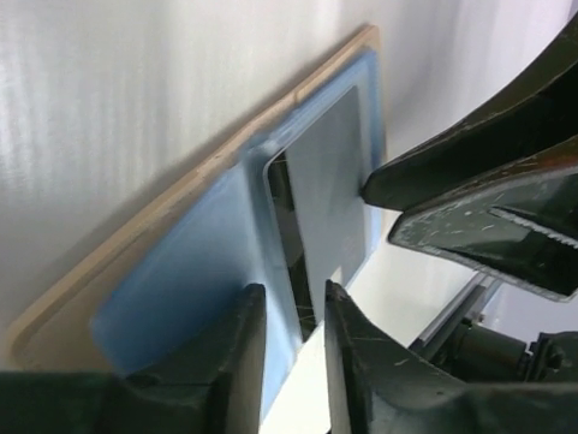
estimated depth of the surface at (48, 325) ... 4 in
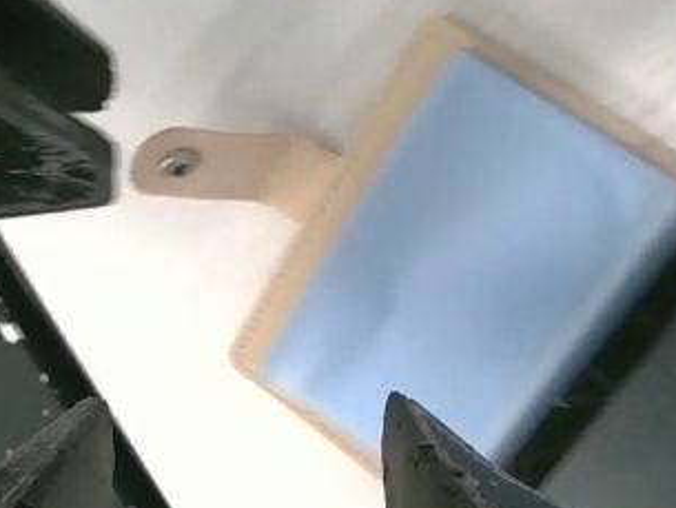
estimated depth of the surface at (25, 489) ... 4 in
